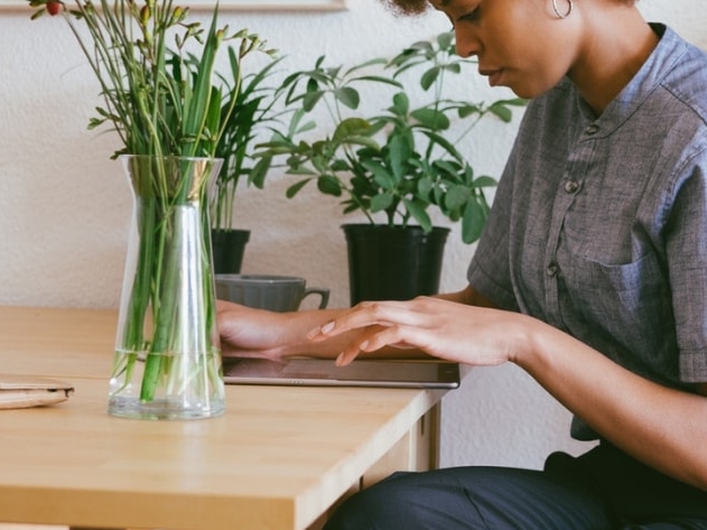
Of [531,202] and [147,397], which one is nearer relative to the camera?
[147,397]

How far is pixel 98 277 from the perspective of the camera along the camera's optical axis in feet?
6.89

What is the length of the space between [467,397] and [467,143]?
425 millimetres

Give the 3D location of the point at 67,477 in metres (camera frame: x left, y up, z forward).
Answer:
(0.18, -0.13, 0.73)

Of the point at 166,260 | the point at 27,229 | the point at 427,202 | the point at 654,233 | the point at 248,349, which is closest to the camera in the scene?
the point at 166,260

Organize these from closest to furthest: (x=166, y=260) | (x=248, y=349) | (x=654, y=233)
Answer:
(x=166, y=260), (x=654, y=233), (x=248, y=349)

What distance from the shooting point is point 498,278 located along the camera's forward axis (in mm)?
1527

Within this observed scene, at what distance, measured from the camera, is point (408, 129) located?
175 cm

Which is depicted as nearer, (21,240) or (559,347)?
(559,347)

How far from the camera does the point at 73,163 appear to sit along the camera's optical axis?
82.3 inches

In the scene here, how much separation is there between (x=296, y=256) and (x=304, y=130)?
26 centimetres

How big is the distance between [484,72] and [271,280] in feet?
1.64

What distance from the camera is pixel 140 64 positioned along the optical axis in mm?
985

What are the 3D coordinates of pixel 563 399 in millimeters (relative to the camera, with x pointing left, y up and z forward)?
(-195, -125, 1091)

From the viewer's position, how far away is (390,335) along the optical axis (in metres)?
1.04

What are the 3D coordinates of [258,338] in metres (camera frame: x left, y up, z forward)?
(0.11, -0.09, 1.38)

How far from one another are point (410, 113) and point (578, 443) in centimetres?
62

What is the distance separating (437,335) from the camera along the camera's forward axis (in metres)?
1.06

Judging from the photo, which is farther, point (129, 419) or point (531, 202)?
point (531, 202)

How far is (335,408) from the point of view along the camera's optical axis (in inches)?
41.3

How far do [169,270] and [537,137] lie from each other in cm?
67

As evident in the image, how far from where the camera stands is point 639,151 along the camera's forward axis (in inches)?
47.9

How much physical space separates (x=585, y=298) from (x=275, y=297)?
0.54m
